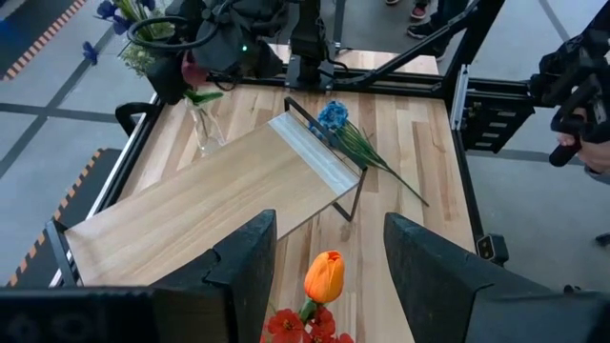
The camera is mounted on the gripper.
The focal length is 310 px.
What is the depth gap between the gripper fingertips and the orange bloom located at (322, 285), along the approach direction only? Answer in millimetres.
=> 113 millimetres
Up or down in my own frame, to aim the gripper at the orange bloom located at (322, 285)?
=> Down
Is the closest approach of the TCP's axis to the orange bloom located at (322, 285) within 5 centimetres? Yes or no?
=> No
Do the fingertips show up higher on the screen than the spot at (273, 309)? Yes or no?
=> Yes
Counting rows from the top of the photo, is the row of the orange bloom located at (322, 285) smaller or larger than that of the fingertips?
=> Larger
